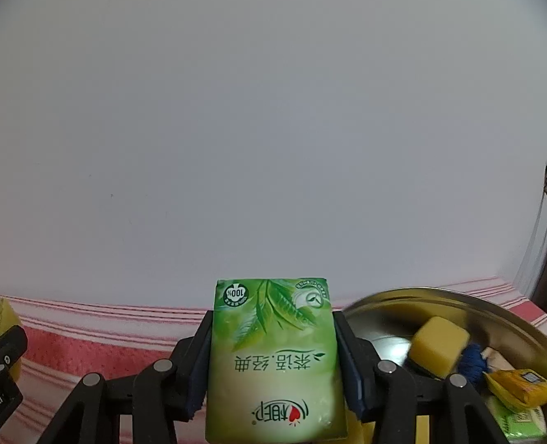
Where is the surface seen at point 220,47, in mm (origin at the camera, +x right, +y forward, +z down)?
(-76, 303, -260)

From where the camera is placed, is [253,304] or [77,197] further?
[77,197]

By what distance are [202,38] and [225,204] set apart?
0.874 ft

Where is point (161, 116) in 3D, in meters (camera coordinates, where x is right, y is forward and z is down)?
(-0.160, 0.322, -0.158)

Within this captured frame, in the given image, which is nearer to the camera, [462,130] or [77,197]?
[77,197]

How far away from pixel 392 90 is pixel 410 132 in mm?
82

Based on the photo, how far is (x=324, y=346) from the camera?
0.095 m

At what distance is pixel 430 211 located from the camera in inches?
17.38

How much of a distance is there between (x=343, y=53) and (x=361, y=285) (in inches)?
16.47

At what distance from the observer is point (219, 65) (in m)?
0.313

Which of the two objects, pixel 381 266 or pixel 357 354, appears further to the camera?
pixel 381 266

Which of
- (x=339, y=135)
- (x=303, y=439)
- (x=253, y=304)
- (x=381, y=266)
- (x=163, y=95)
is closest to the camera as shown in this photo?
(x=303, y=439)

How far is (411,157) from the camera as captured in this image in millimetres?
402

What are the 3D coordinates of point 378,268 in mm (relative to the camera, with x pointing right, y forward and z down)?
(203, 456, 86)

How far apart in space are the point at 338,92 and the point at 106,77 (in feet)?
1.195

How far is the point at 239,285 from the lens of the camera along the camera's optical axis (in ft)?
0.379

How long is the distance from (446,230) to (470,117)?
10.41 inches

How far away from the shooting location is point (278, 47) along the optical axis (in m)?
0.315

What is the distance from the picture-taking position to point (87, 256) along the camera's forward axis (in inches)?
14.18

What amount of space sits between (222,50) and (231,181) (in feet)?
0.669

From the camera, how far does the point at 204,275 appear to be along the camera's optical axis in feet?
1.324

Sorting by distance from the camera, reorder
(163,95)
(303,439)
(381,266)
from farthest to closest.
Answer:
(381,266), (163,95), (303,439)

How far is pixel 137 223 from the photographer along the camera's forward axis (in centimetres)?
36.2
